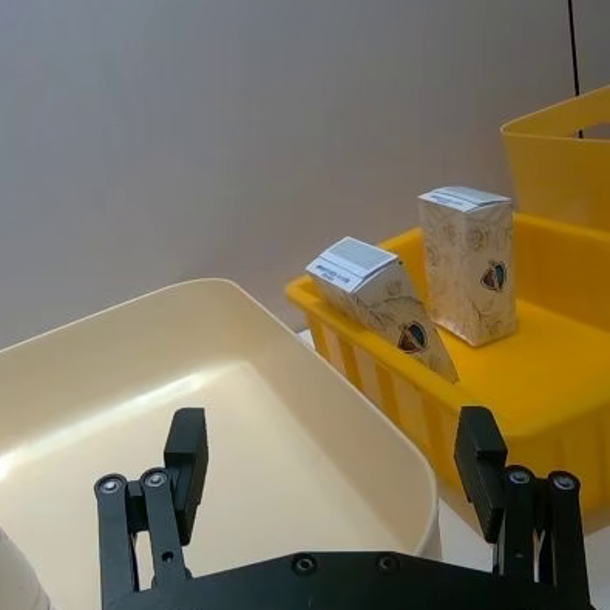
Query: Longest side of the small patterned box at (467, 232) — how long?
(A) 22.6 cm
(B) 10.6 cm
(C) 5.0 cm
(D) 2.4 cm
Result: B
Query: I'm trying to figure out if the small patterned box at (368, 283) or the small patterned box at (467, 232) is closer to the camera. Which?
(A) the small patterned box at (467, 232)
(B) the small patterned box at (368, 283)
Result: B
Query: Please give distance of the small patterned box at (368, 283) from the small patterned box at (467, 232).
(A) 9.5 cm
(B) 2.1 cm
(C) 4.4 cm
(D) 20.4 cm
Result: A
